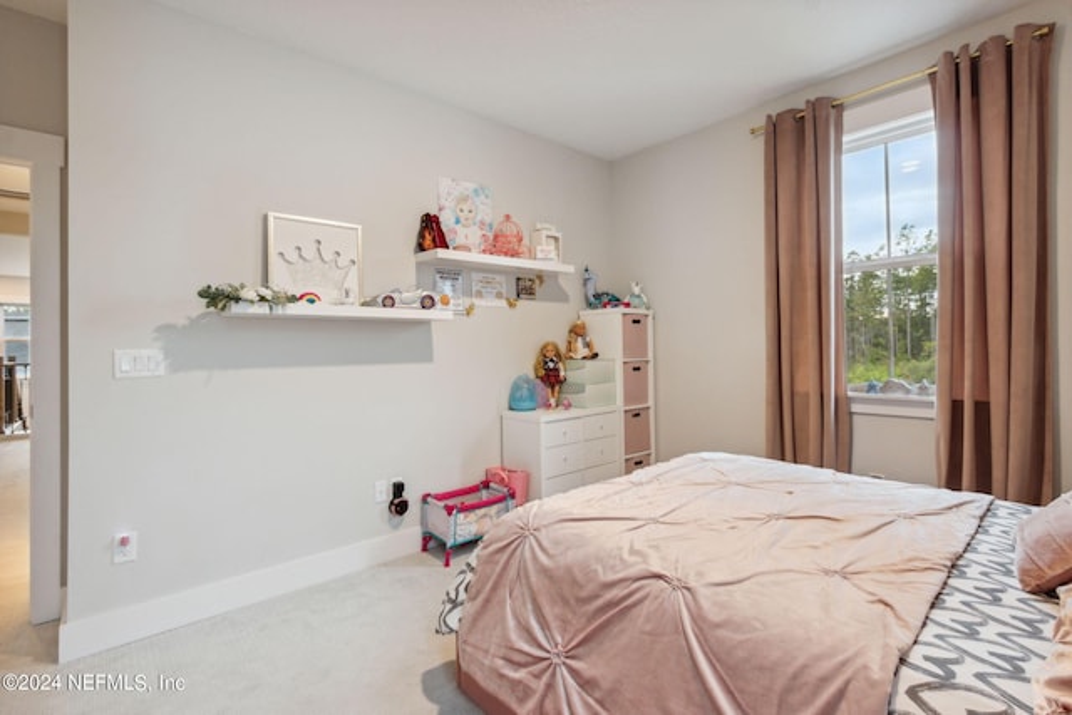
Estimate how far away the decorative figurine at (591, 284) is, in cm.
389.3
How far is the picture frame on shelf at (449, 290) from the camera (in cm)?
316.2
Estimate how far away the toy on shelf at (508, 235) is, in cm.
331.4
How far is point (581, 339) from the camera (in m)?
3.703
